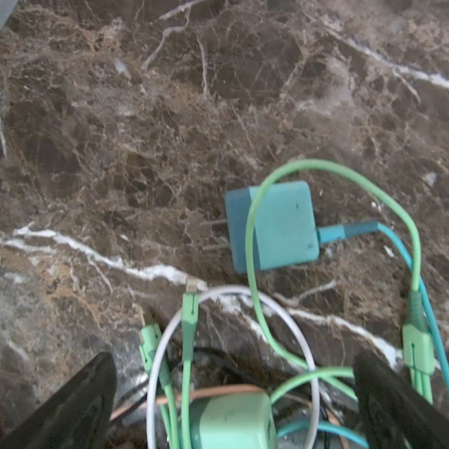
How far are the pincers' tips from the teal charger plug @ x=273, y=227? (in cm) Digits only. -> 6.5
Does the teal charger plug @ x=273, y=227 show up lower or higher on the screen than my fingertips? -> higher
